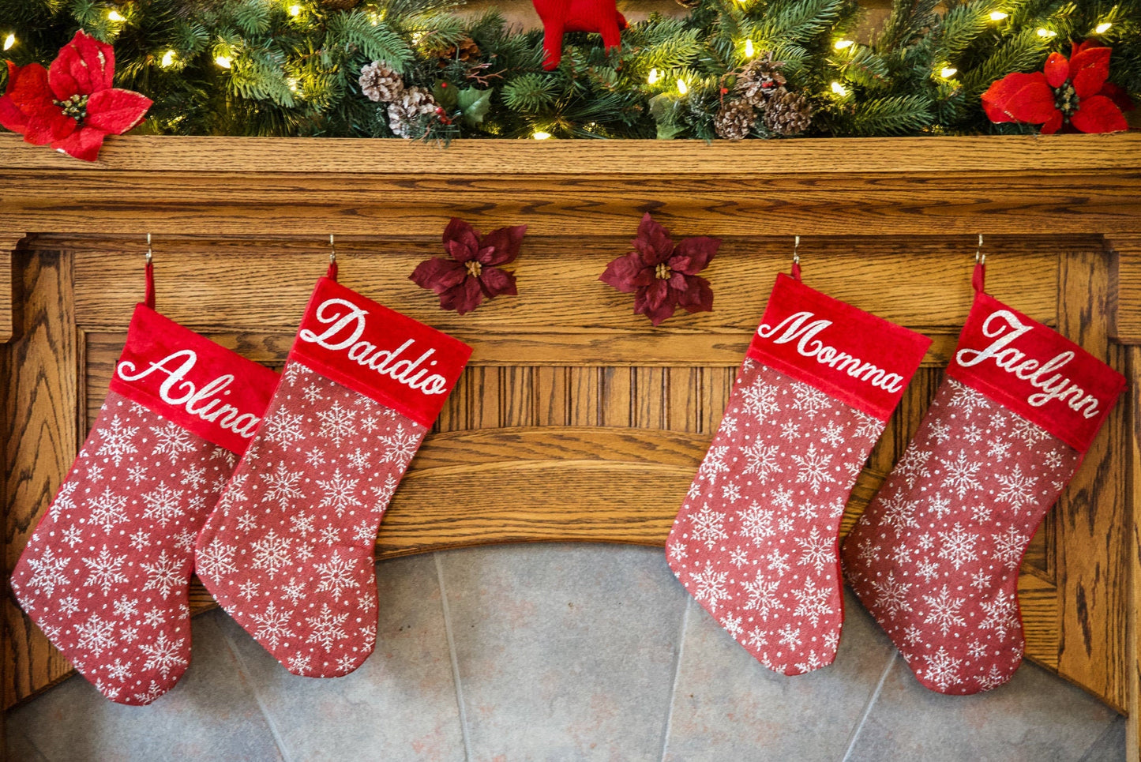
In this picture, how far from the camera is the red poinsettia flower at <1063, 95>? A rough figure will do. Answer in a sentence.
The red poinsettia flower at <1063, 95> sits 93 cm from the camera.
